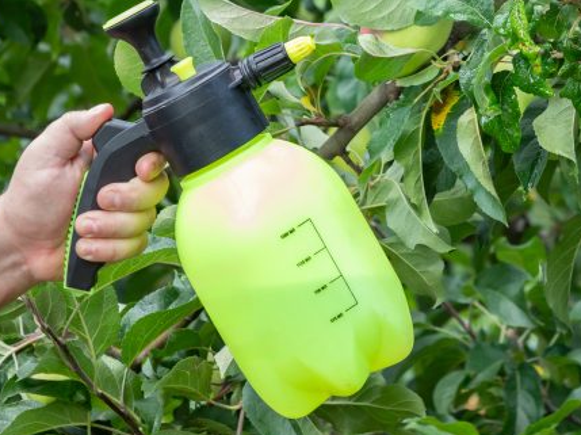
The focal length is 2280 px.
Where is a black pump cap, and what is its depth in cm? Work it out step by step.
Pixel: (199, 92)
Endpoints: (106, 29), (267, 118)
Size in the image = √((267 − 106)² + (118 − 29)²) = 184 px
Actual size ≈ 11.4 cm
Distance = focal length × actual size ÷ size in the image = 2280 × 11.4 ÷ 184 = 141.3 cm
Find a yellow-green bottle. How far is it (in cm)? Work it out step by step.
Pixel: (255, 226)
Endpoints: (122, 14), (359, 384)
Size in the image = √((359 − 122)² + (384 − 14)²) = 439 px
Actual size ≈ 26.7 cm
Distance = focal length × actual size ÷ size in the image = 2280 × 26.7 ÷ 439 = 138.7 cm
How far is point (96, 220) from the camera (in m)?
1.495
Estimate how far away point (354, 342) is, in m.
1.381
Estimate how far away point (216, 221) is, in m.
1.374
